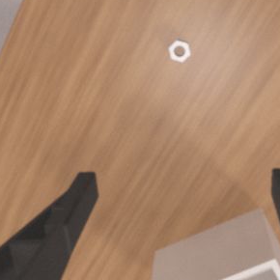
Please tell me the depth of the point at (x=58, y=26) as seen from the camera. [cm] Answer: roughly 24.5 cm
Give the depth of the nut at (x=177, y=56) relative to the camera. [cm] Answer: roughly 23.5 cm
Which is nearer to the camera, would you say: the point at (x=12, y=192) or the point at (x=230, y=265)? Answer: the point at (x=230, y=265)
What is the distance between the camera and the point at (x=118, y=142) in cm? Answer: roughly 27.6 cm
Of the point at (x=123, y=39) and the point at (x=179, y=265), which lies nearer to the camera? Answer: the point at (x=123, y=39)
Range to the point at (x=201, y=263) in cm? Answer: roughly 27.0 cm
